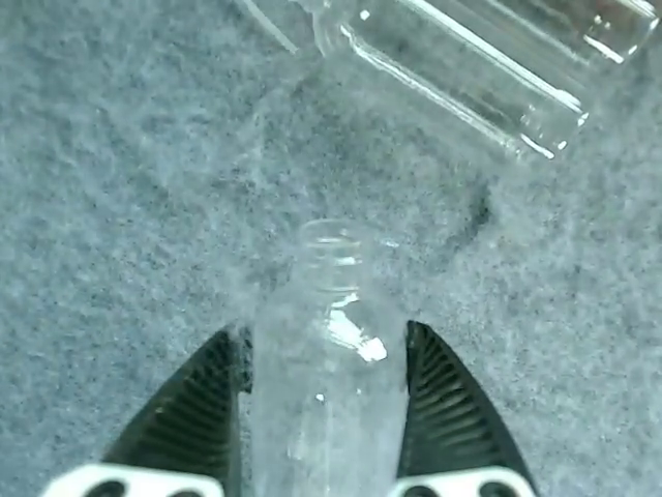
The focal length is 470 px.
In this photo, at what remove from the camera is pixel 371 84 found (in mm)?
180

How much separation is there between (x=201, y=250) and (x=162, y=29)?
0.082 metres

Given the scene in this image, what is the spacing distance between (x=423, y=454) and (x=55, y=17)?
189 mm

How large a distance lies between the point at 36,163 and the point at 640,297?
0.236m

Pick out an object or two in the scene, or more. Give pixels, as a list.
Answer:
- clear uncapped bottle [332,353]

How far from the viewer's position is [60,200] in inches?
6.58

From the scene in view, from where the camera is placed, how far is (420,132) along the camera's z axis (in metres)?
0.181

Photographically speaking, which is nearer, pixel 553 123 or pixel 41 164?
pixel 41 164

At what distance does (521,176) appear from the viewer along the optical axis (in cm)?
18.5

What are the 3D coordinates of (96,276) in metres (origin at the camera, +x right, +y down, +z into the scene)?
(-0.088, 0.010, 0.168)

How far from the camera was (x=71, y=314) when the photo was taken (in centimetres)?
16.7

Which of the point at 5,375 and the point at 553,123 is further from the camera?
the point at 553,123

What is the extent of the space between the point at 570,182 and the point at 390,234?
76 mm

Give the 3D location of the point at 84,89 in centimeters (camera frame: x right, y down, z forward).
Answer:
(-9.3, -5.7, 16.9)

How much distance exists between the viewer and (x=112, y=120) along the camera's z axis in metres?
0.170

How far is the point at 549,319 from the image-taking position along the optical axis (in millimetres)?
185

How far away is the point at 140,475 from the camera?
0.072 meters
